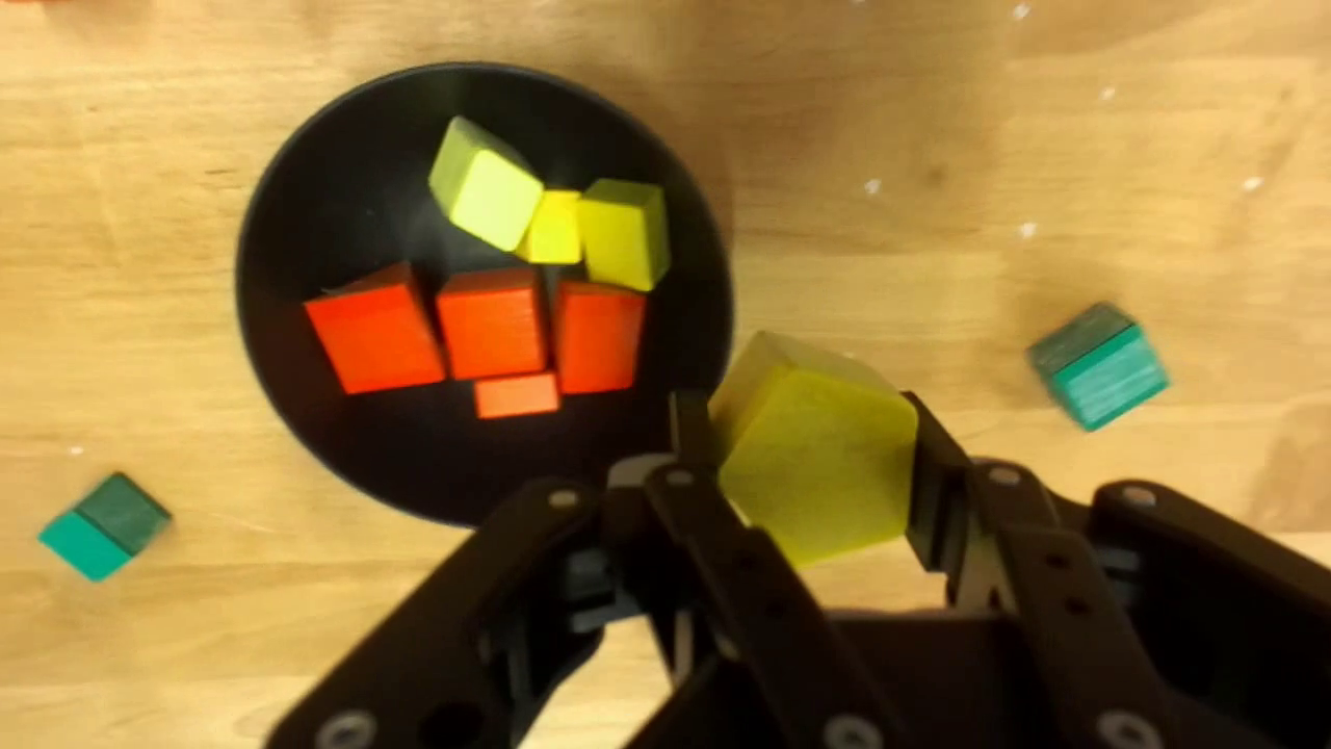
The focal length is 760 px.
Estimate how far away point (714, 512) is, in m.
0.115
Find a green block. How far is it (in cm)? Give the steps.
Pixel: (1093, 360)
Opposite edges: (1070, 321), (1126, 411)
Span in the image = sqrt((1126 - 1070)^2 + (411 - 321)^2) = 106 px
Real span ≈ 4.6 cm
Distance from the camera = focal length * real span / span in the image = 760 * 4.6 / 106 = 33.0 cm
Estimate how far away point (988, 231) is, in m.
0.329
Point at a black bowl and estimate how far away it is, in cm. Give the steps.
Pixel: (344, 216)
Opposite edges: (250, 356), (710, 212)
Span in the image = sqrt((710 - 250)^2 + (356 - 212)^2) = 482 px
Real span ≈ 16.8 cm
Distance from the camera = focal length * real span / span in the image = 760 * 16.8 / 482 = 26.5 cm
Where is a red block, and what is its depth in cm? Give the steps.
Pixel: (371, 326)
Opposite edges: (355, 283), (394, 387)
Span in the image = sqrt((394 - 355)^2 + (387 - 283)^2) = 111 px
Real span ≈ 4.3 cm
Distance from the camera = focal length * real span / span in the image = 760 * 4.3 / 111 = 29.4 cm
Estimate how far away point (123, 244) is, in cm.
31.3
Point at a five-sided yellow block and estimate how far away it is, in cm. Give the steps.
Pixel: (815, 422)
Opposite edges: (721, 442), (912, 461)
Span in the image = sqrt((912 - 721)^2 + (461 - 442)^2) = 192 px
Real span ≈ 3.9 cm
Distance from the camera = focal length * real span / span in the image = 760 * 3.9 / 192 = 15.4 cm
